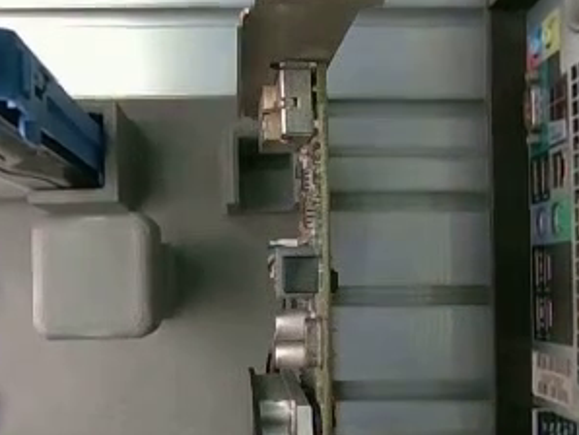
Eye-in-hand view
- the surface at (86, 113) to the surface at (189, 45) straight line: 3.4 inches
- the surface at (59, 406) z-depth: 12.3 inches
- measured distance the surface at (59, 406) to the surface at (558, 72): 9.3 inches
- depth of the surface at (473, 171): 13.1 inches
